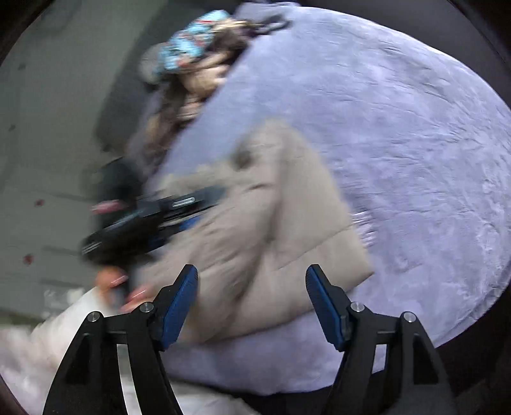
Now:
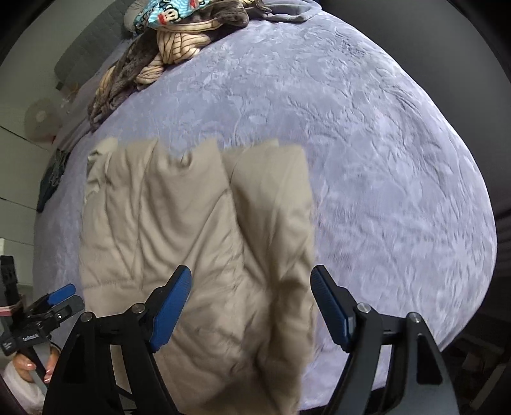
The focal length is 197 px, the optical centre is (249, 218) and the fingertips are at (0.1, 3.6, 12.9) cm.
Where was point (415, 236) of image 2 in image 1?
[440, 143]
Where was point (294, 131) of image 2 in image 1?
[318, 108]
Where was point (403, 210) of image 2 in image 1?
[420, 128]
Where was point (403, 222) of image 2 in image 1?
[424, 137]
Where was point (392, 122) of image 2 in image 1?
[384, 69]
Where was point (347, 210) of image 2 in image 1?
[376, 145]
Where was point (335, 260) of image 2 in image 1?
[381, 184]
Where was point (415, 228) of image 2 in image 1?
[436, 137]
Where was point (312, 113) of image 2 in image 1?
[326, 90]
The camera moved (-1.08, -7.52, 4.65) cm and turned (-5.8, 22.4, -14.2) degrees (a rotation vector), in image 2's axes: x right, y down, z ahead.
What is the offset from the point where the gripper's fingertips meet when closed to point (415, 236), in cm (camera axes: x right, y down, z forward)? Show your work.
Same point in image 1: (440, 143)
Lens distortion: too large to triangulate
Depth by eye ≈ 16.0 cm
Right of the camera ≈ 18.5 cm
Down from the camera ≈ 2.0 cm
Offset = (right, down, depth) - fingertips = (18.5, 2.0, 16.0) - (0.1, 3.6, 12.9) = (18.4, -1.6, 3.1) cm
Between the fingers? no
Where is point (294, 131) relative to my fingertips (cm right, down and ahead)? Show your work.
Same point in image 1: (318, 108)
Lens distortion: too large to triangulate
Depth by eye ≈ 24.6 cm
Right of the camera ≈ 6.1 cm
Down from the camera ≈ -11.9 cm
Offset = (right, down, depth) - fingertips = (6.1, -11.9, 24.6) - (0.1, 3.6, 12.9) = (6.0, -15.5, 11.7) cm
Between the fingers? no
